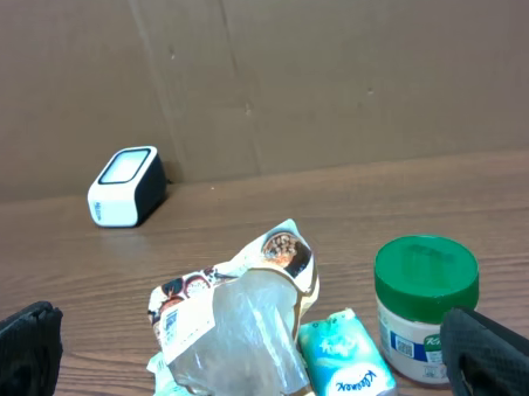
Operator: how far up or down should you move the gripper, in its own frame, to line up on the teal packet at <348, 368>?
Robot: Down by 14.9 cm
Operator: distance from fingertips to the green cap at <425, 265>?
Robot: Approx. 19.3 cm
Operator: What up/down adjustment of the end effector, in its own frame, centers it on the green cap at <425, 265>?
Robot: Down by 8.3 cm
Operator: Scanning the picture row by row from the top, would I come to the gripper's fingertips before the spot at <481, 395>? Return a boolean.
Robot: True
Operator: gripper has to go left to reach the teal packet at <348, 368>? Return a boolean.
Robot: False
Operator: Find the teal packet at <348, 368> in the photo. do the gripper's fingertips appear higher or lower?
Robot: Higher
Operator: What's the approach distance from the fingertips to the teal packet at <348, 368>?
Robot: Approx. 11.0 cm
